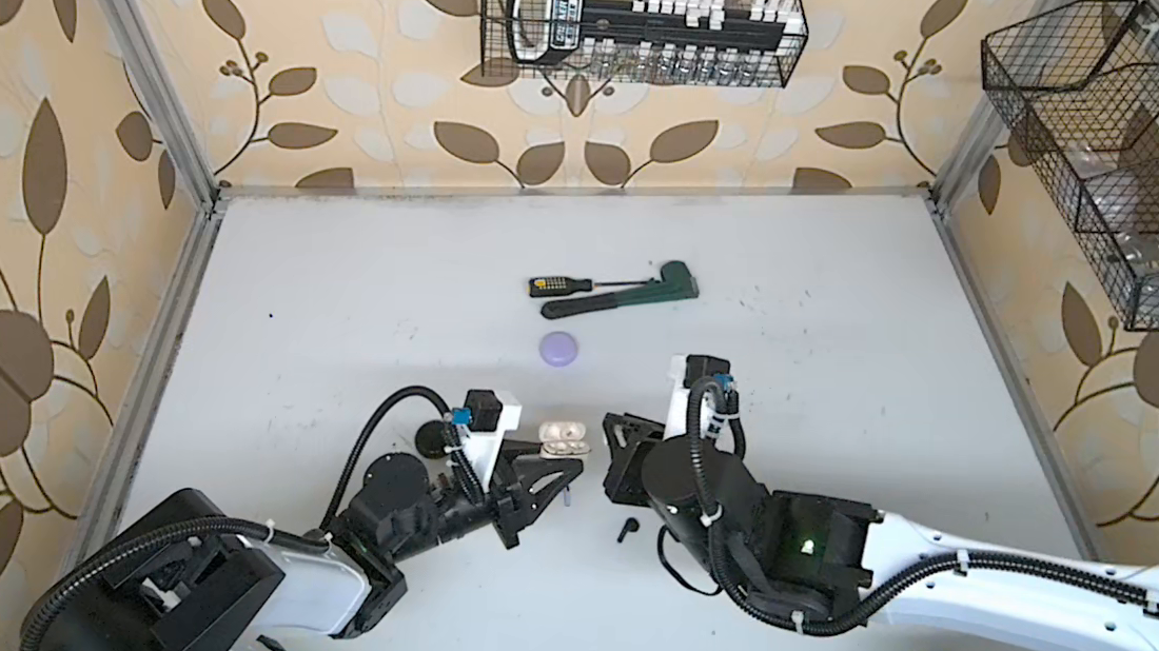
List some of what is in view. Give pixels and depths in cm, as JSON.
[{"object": "purple round earbud case", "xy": [558, 348], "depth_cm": 104.0}, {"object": "green handled tool", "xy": [572, 296], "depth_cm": 109.1}]
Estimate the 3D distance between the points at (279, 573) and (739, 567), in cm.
31.5
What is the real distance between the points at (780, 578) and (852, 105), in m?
0.800
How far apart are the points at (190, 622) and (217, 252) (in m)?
0.794
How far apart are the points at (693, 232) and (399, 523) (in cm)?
71.1
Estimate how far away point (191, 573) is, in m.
0.507
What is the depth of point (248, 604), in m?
0.469
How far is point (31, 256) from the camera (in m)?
0.863
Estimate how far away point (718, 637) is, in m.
0.820
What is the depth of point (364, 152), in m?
1.209
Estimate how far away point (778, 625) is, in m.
0.545
